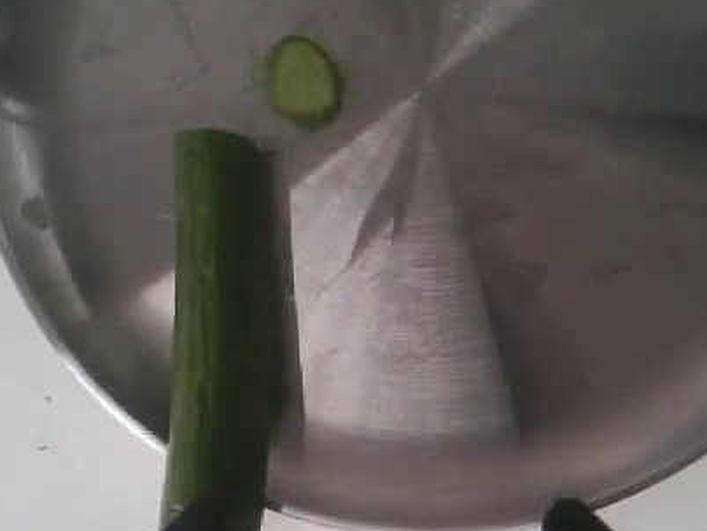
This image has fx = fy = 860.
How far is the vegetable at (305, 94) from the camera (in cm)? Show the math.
Real size ~ 2.6 cm
Edge pixels: (305, 37), (305, 127)
Size in the image = 127 - 37 = 90 px
Distance = focal length * real size / size in the image = 860 * 2.6 / 90 = 24.8 cm
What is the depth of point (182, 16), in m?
0.258
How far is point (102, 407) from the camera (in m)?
0.272
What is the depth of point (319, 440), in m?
0.259
